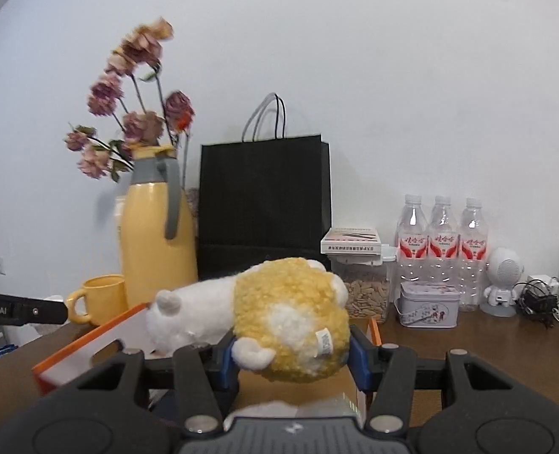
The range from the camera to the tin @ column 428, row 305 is 0.477 m.
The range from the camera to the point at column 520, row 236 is 0.529 m.
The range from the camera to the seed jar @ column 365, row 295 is 0.514 m.
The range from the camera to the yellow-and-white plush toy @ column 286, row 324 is 0.112 m.
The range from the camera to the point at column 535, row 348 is 0.351 m.
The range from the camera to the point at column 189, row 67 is 0.711 m.
